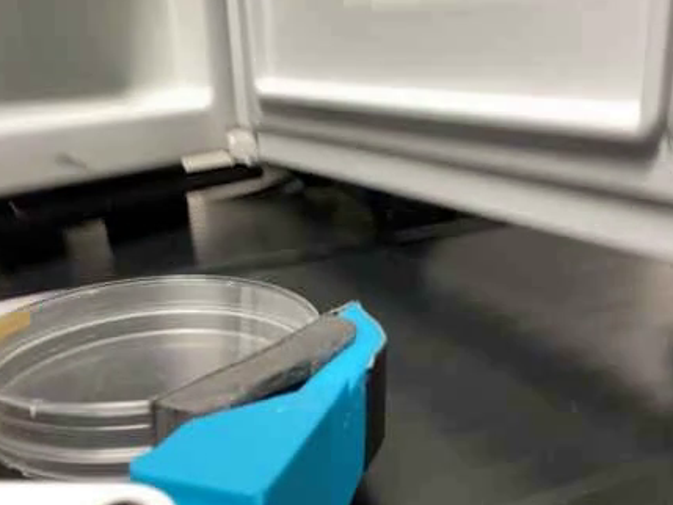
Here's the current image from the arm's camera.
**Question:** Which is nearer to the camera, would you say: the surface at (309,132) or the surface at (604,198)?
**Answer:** surface at (604,198)

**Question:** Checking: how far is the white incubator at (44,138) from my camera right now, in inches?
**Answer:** 15.8

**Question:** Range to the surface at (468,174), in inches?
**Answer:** 12.4

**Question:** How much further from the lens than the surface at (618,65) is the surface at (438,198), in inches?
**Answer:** 3.7

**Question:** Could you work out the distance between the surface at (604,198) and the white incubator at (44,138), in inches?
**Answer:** 11.9

